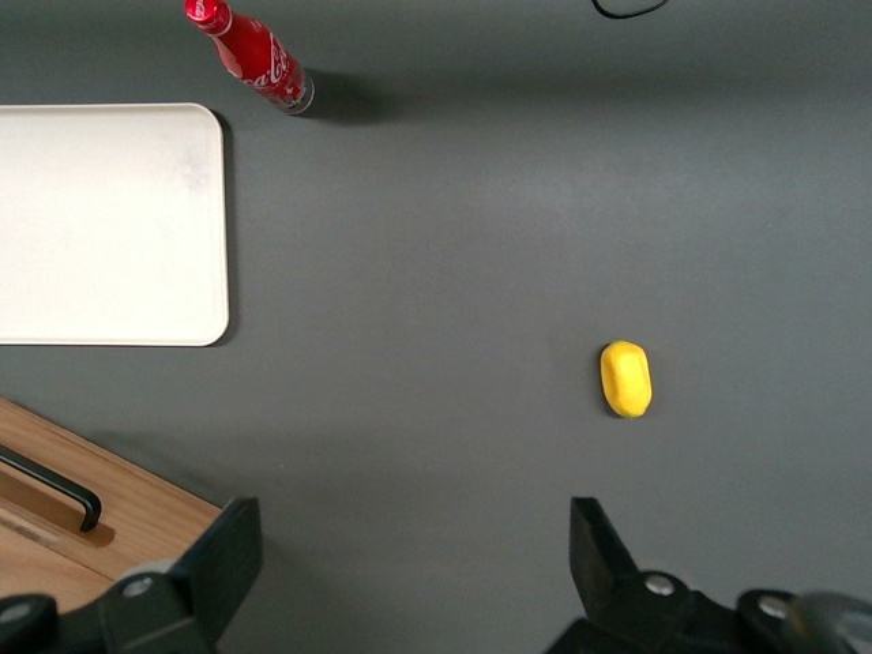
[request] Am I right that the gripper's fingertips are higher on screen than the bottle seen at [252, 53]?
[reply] no
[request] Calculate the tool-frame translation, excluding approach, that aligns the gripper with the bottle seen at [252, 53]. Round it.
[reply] left 0.15 meters, then up 0.25 meters
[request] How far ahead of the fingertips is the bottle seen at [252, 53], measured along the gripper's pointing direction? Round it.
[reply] about 0.32 meters
